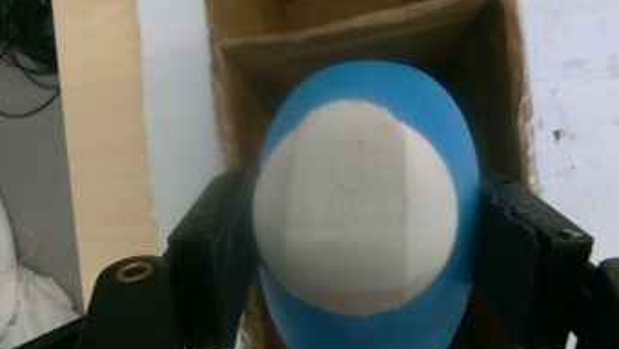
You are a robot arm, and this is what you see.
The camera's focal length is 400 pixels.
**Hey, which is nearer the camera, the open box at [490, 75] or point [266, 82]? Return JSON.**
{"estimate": "open box at [490, 75]"}

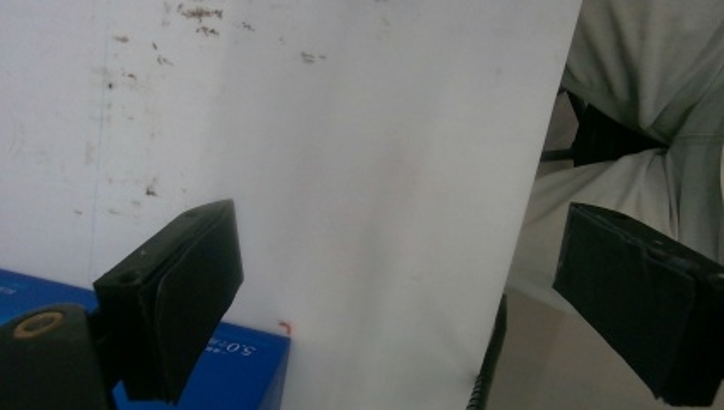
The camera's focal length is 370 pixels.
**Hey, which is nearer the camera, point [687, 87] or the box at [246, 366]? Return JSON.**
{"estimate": "box at [246, 366]"}

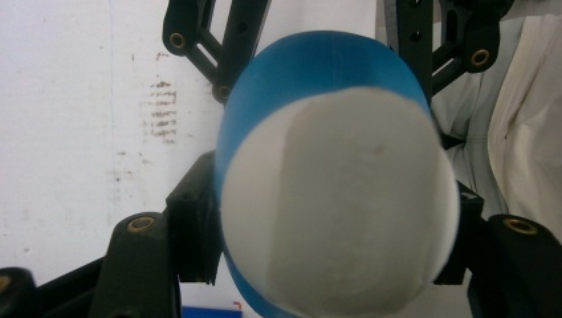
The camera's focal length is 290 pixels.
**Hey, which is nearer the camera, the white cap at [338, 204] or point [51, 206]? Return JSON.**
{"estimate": "white cap at [338, 204]"}

